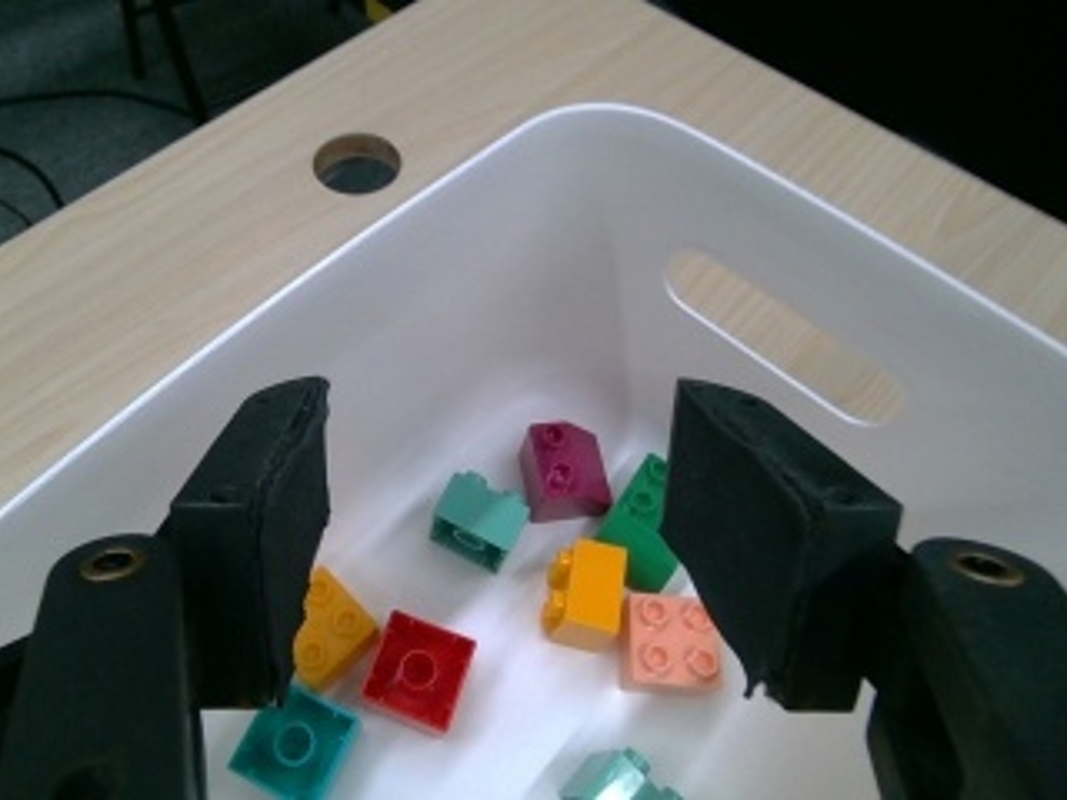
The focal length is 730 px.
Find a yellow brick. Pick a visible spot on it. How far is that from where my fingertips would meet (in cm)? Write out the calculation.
Where the fingertips would meet: pixel (498, 448), depth ≈ 11.4 cm
Yellow brick: pixel (581, 615), depth ≈ 25.0 cm
Forward = object depth - fingertip depth = 25.0 - 11.4 = 13.6 cm
Right of the fingertips ≈ 4.1 cm
Down from the fingertips ≈ 6.7 cm
Total distance = √(forward² + right² + down²) = √(13.6² + 4.1² + 6.7²) = 15.7 cm
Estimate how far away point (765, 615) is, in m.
0.080
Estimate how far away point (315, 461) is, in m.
0.093
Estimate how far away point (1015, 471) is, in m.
0.192
